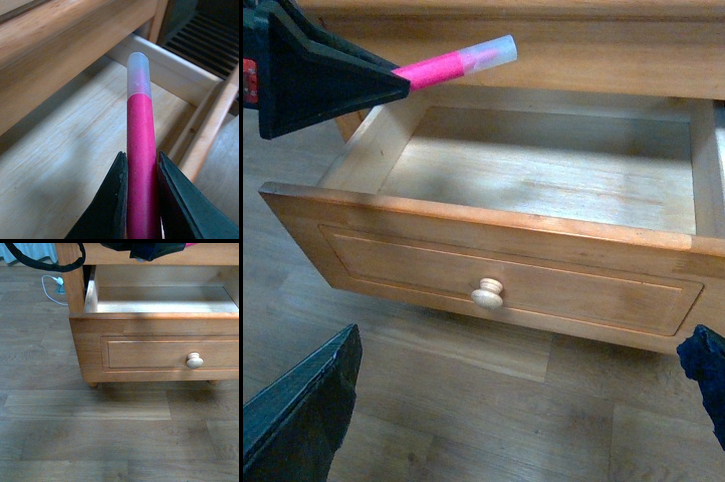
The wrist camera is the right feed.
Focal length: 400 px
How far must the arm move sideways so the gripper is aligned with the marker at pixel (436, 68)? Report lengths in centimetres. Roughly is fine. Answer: 4 cm left.
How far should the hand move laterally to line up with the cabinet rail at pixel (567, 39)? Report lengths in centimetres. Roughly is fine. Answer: 6 cm right.
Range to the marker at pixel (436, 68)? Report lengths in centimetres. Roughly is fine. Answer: 24 cm.
